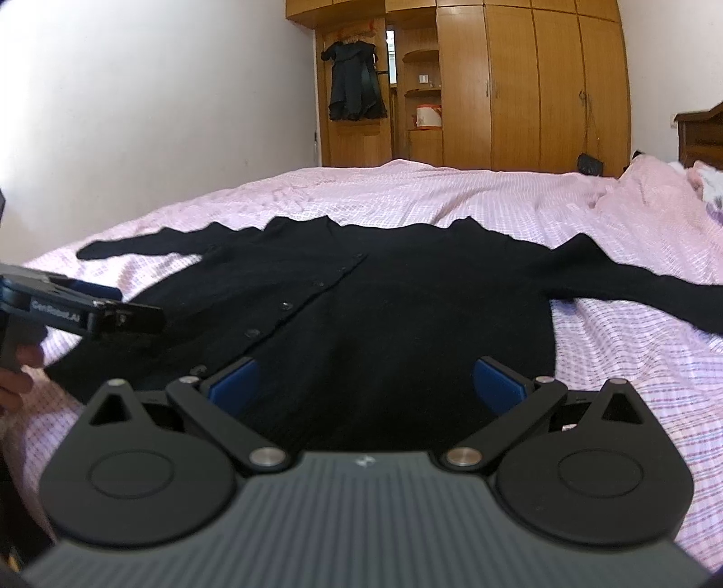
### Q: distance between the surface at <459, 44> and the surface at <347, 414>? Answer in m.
Roughly 3.11 metres

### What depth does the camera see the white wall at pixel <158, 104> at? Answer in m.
Roughly 1.80 metres

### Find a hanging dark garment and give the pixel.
<355, 86>

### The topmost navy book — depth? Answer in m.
No topmost navy book in this image

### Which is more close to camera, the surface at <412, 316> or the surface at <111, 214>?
The surface at <412, 316>

